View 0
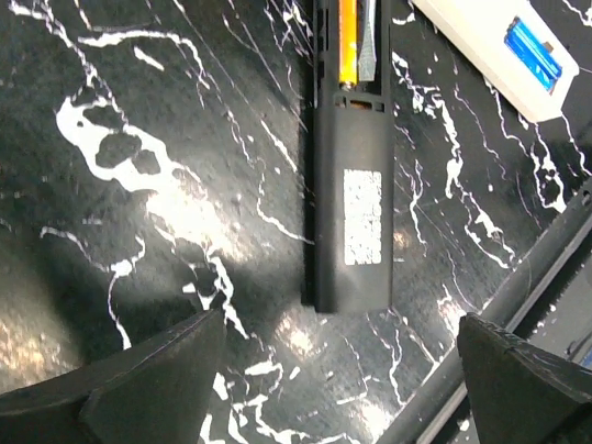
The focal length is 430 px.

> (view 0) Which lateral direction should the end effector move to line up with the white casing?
Right
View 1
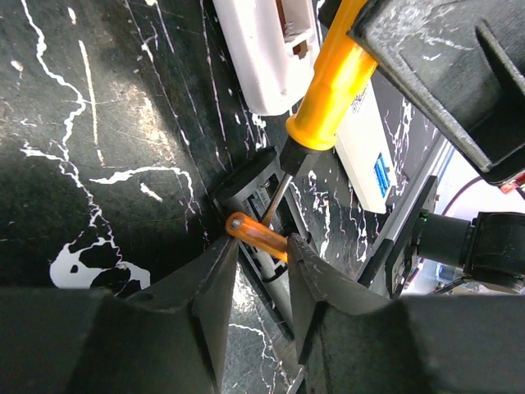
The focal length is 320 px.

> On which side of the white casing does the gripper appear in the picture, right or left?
Left
